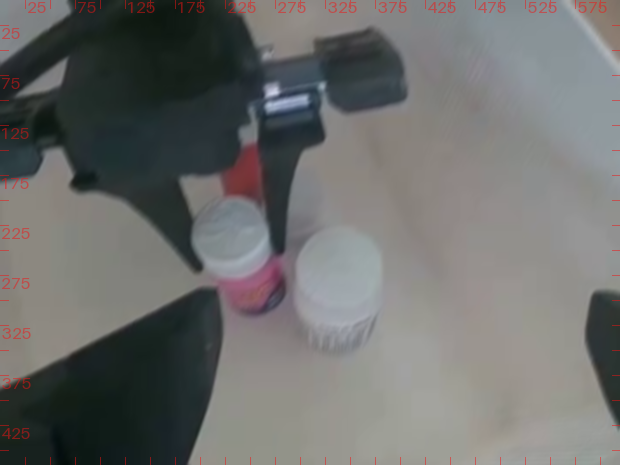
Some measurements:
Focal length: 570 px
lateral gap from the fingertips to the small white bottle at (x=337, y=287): left 0.020 m
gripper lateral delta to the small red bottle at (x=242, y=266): left 0.067 m
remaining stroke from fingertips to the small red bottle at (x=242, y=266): 0.159 m
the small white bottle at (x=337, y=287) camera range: 0.284 m
